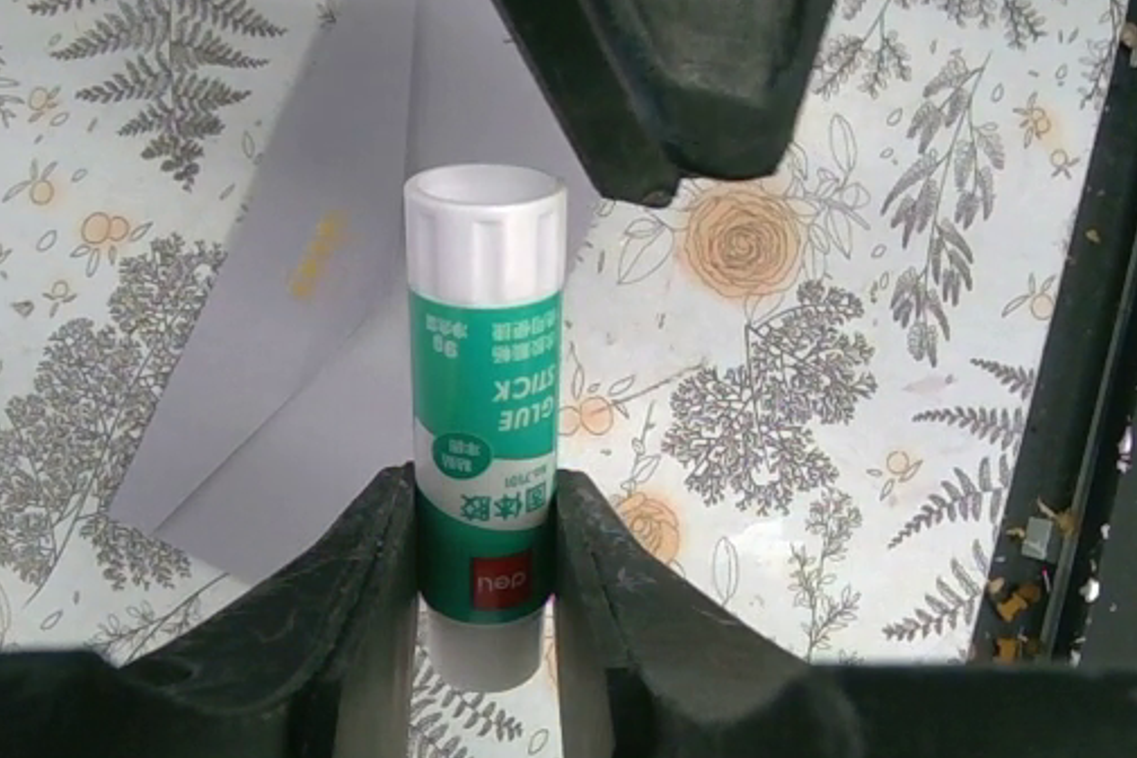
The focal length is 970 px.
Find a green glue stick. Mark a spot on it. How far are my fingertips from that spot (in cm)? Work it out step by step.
Where the fingertips would meet: at (486, 491), depth ≈ 14.9 cm
Green glue stick: at (483, 382), depth ≈ 12.4 cm
Forward = object depth − fingertip depth = 12.4 − 14.9 = -2.5 cm
Right of the fingertips ≈ 0.0 cm
Down from the fingertips ≈ -1.7 cm
Straight-line distance = √(forward² + right² + down²) = √((-2.5)² + 0.0² + (-1.7)²) = 3.0 cm
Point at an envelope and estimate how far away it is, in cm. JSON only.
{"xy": [307, 337], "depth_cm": 33.0}
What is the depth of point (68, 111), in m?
0.340
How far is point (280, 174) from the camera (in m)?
0.335
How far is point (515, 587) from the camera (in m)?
0.131
